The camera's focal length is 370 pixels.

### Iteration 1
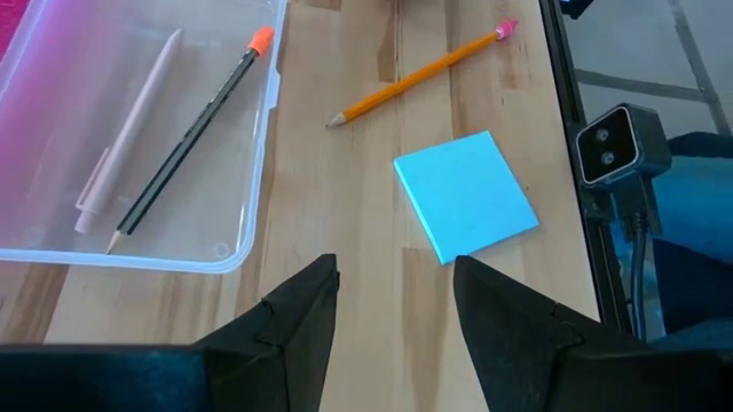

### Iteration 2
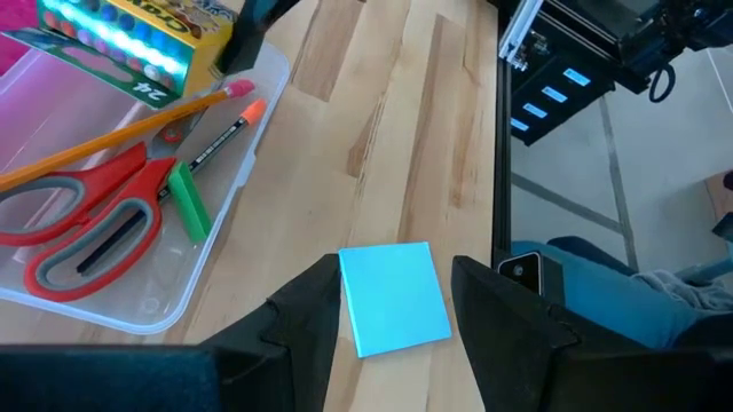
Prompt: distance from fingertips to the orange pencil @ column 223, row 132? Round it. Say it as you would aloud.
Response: Twenty-one centimetres.

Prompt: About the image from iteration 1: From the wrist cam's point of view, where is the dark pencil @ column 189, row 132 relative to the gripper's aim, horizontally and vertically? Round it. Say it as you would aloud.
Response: Left: twelve centimetres, up: two centimetres.

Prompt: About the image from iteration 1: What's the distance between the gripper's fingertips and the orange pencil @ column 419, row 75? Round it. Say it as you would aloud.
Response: Twenty centimetres.

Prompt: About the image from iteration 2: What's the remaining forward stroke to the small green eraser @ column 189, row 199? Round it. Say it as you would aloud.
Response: Eleven centimetres.

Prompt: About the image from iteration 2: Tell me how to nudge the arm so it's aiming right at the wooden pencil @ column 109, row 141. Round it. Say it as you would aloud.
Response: Left: seventeen centimetres, up: two centimetres.

